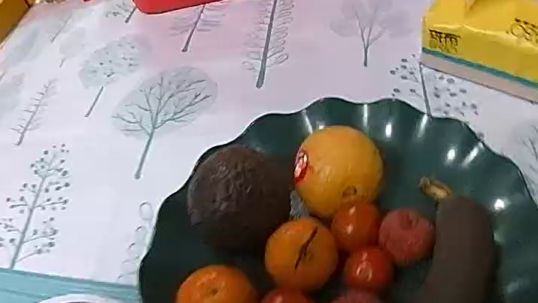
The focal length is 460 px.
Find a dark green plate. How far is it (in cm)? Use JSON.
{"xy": [523, 218], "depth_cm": 23.5}
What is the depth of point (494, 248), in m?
0.226
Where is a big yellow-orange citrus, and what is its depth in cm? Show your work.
Location: (339, 169)
Endpoints: (294, 186), (380, 152)
Span in pixels = √((380 − 294)² + (186 − 152)²) = 92 px
Actual span ≈ 5.2 cm
Depth = focal length × actual span ÷ span in pixels = 460 × 5.2 ÷ 92 = 26.0 cm
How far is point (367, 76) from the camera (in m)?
0.351
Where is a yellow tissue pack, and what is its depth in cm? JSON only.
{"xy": [511, 38], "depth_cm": 28.0}
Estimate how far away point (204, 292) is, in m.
0.231
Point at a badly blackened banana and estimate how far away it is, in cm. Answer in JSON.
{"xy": [451, 271], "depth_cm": 21.8}
